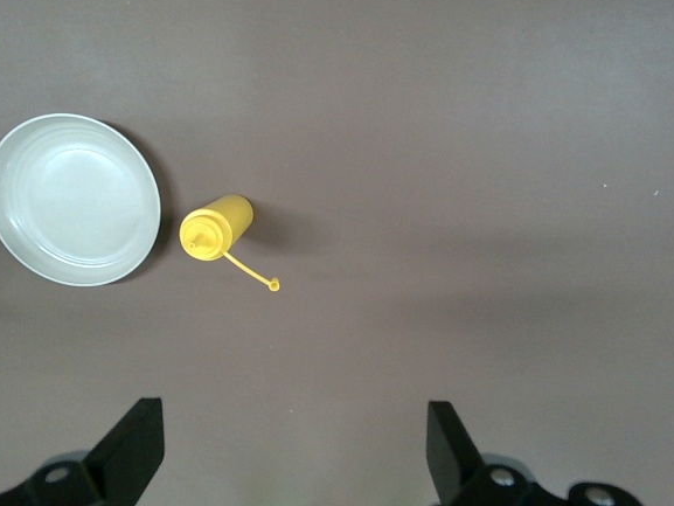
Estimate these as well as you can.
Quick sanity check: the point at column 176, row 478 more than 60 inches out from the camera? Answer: no
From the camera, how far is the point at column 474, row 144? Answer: 52.6 centimetres
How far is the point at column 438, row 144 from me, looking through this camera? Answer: 52.5 centimetres
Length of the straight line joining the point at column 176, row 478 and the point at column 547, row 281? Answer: 56.7 centimetres
